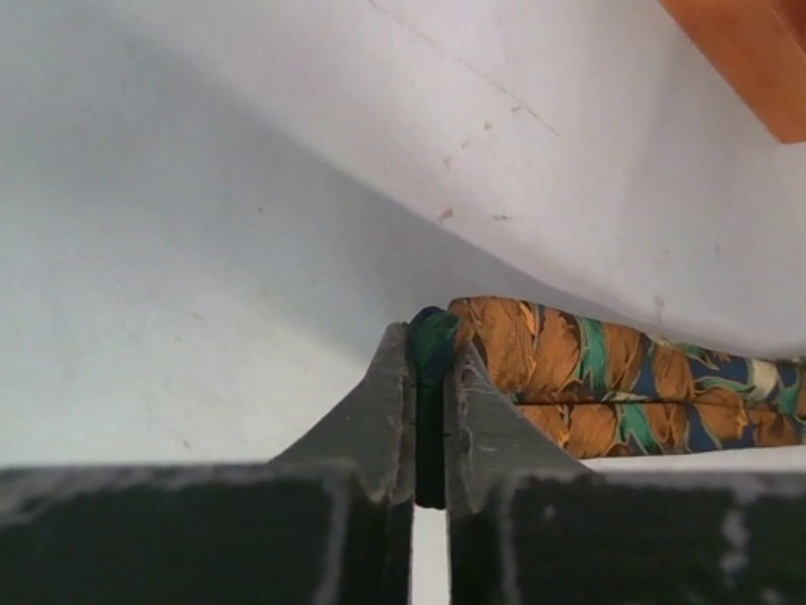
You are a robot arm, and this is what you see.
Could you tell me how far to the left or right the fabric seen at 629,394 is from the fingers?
right by 86 mm
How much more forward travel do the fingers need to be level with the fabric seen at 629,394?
around 65 mm
